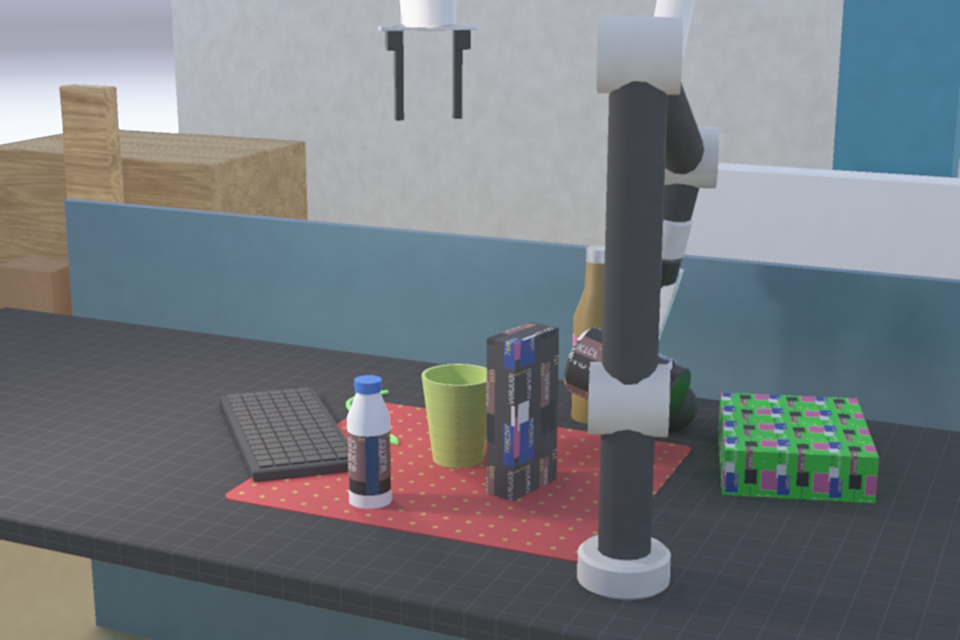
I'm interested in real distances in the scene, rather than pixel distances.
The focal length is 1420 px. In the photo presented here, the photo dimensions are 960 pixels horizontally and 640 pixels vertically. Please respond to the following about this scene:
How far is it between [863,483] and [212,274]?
51.03 inches

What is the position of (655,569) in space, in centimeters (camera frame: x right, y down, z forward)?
(17.0, 24.1, 137.1)

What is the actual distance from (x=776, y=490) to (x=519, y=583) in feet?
1.229

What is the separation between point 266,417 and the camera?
72.83 inches

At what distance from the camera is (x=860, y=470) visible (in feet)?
5.263

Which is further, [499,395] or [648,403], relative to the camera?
[499,395]

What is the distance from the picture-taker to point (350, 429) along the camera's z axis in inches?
62.10

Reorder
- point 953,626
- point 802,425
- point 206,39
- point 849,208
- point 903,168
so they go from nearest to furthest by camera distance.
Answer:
1. point 953,626
2. point 802,425
3. point 849,208
4. point 903,168
5. point 206,39

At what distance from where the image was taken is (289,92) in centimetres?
647.7

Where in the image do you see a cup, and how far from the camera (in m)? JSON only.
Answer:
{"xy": [456, 413], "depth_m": 1.687}

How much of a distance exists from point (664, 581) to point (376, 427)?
0.372 m

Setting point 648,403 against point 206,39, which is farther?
point 206,39

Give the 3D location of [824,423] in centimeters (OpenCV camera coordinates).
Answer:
(41.5, 12.5, 170.8)

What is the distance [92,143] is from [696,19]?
2395mm

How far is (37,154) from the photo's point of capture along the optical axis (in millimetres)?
4097

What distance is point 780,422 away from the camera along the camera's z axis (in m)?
1.711

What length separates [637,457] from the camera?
135.4cm

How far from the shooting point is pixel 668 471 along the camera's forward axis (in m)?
1.704

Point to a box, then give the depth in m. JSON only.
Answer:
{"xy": [796, 448], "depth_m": 1.624}
